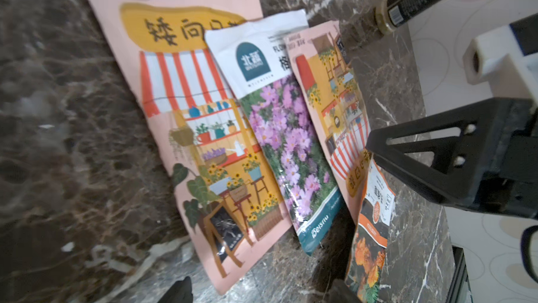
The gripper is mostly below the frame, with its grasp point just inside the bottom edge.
Q: Estimate the distance from the camera to the purple flower packet at (284, 147). Answer in millimetres. Format: JSON
A: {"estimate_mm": 158}
Q: Is the robot's tool lined up with the purple flower packet at (284, 147), allowing 30mm of error? Format: JSON
A: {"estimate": false}
Q: distance left right from fingers to the orange marigold packet at (371, 241) (millimetres)? Format: JSON Positive means right.
A: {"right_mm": 125}
Q: Tell me the sideways offset of the peach shop-front packet at (197, 154) relative to the end effector. Answer in millimetres. Format: JSON Use signs: + is right.
A: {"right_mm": -36}
Q: Along the approach direction, how far is the peach shop-front packet at (197, 154) past the fingertips (millimetres)? Format: JSON
A: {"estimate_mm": 50}
Q: How far should the fingers shift up or down, in the wrist frame, to be in line with the peach shop-front packet at (197, 154) (millimetres)? Format: JSON Use signs: + is down.
A: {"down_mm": -46}
